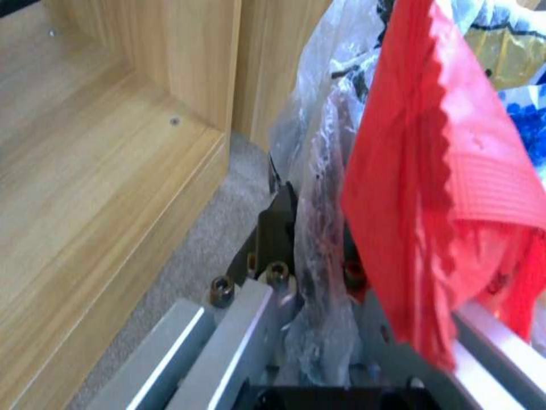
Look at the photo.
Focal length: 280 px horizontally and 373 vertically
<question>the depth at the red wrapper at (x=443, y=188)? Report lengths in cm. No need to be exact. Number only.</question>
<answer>6</answer>
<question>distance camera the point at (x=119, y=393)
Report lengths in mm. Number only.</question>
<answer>62</answer>
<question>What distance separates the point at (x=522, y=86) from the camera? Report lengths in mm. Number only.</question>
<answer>130</answer>
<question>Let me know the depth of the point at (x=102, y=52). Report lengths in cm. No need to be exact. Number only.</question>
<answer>45</answer>
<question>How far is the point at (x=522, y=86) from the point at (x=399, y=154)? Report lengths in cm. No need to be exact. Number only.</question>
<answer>10</answer>
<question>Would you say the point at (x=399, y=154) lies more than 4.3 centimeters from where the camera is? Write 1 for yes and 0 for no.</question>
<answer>1</answer>
